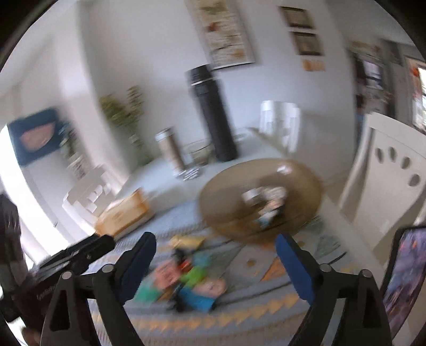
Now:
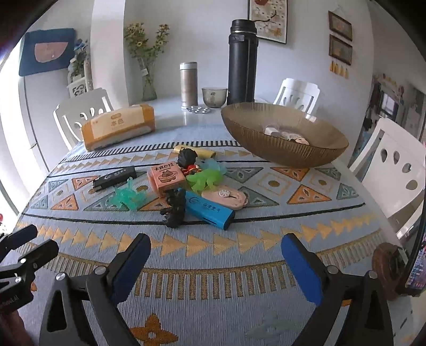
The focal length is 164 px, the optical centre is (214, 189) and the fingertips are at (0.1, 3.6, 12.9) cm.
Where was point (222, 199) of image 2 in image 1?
[207, 291]
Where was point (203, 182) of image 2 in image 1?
[193, 279]
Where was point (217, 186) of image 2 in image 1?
[204, 279]
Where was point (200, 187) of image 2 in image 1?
[192, 283]
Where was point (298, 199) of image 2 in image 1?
[271, 274]
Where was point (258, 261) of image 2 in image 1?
[232, 332]
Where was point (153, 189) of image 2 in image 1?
[161, 287]
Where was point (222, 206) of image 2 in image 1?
[207, 297]
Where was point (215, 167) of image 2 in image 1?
[201, 262]
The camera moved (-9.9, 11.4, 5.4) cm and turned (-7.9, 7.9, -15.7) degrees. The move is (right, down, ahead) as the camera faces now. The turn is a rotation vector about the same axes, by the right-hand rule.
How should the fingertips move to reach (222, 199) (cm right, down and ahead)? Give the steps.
Same point in image 1: (207, 291)
Lens distortion: too large to triangulate
Estimated depth ~ 20.2 cm
Right of the camera = (x - centre x) * depth / focal length = (222 - 214) * 20.2 / 164 = 1.0 cm
Down from the camera = (y - centre y) * depth / focal length = (199 - 189) * 20.2 / 164 = 1.2 cm
Offset = (right, down, depth) - fingertips = (1.0, 1.2, 20.2) - (0.1, 3.6, 12.9) = (0.9, -2.4, 7.3) cm
Would the fingertips close on that exact spot? no
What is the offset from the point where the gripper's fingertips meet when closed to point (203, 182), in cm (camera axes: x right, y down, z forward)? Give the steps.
Same point in image 1: (193, 279)
Lens distortion: too large to triangulate
Estimated depth ~ 21.1 cm
Right of the camera = (x - centre x) * depth / focal length = (203 - 214) * 21.1 / 164 = -1.4 cm
Down from the camera = (y - centre y) * depth / focal length = (182 - 189) * 21.1 / 164 = -0.9 cm
Offset = (right, down, depth) - fingertips = (-1.4, -0.9, 21.1) - (0.1, 3.6, 12.9) = (-1.5, -4.5, 8.2) cm
Would the fingertips close on that exact spot? no
